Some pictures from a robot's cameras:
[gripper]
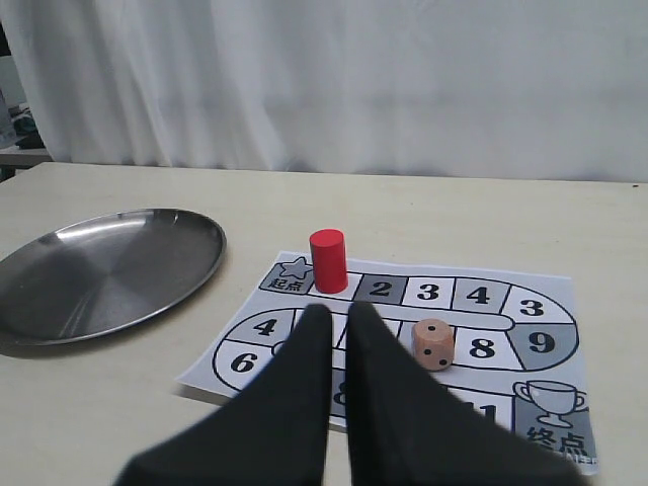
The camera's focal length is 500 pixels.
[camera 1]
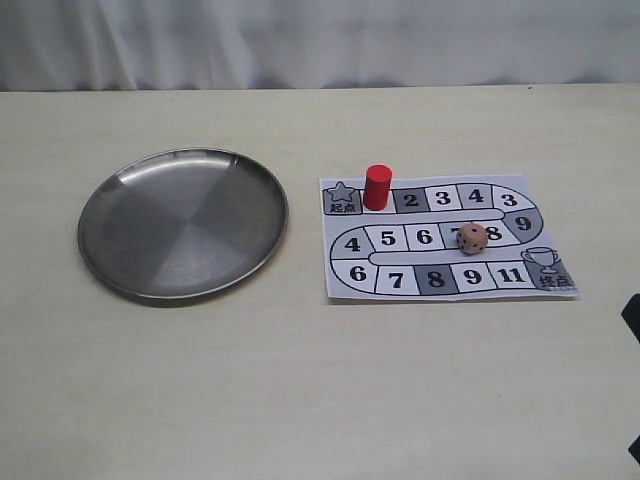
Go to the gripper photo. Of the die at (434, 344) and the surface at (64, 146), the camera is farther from the surface at (64, 146).
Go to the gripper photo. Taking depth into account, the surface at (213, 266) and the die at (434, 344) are 10.2 inches apart.
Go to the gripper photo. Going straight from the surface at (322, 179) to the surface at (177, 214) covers 8.6 inches.
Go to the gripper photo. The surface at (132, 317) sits 19.1 inches from the camera.
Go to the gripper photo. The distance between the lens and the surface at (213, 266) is 21.0 inches.
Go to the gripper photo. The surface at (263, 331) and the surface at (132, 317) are 5.4 inches apart.
